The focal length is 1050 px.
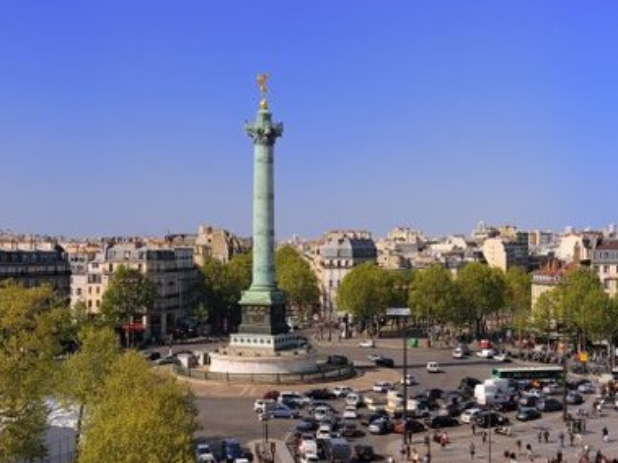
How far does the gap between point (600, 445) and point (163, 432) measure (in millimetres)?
40688

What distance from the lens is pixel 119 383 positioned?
174 feet

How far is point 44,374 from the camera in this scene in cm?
5918

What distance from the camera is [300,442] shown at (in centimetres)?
6973

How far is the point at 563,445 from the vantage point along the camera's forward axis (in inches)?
2808

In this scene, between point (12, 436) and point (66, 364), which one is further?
point (66, 364)

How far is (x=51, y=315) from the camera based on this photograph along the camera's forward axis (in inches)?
3067

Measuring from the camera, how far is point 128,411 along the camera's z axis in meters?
45.3

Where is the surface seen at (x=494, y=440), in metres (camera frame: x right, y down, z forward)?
(12.89, 14.53, 72.92)

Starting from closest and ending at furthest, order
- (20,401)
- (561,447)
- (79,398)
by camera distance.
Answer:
(20,401)
(79,398)
(561,447)

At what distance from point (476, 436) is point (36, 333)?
31540 mm

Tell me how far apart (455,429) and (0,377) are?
132 feet

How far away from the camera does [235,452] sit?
6477 cm

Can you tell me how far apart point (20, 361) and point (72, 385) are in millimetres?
5421

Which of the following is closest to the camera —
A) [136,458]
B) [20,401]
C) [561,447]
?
[136,458]

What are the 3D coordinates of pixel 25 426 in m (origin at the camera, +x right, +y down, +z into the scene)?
(-12.35, 8.48, 45.66)

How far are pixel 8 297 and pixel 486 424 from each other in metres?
36.8

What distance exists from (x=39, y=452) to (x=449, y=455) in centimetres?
3030

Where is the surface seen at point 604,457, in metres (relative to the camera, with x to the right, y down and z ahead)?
(18.60, 14.24, 66.33)

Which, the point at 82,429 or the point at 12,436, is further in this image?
the point at 82,429

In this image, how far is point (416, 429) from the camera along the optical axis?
76.1 m

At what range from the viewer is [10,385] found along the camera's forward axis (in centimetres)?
4726

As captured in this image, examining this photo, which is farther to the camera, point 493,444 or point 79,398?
point 493,444
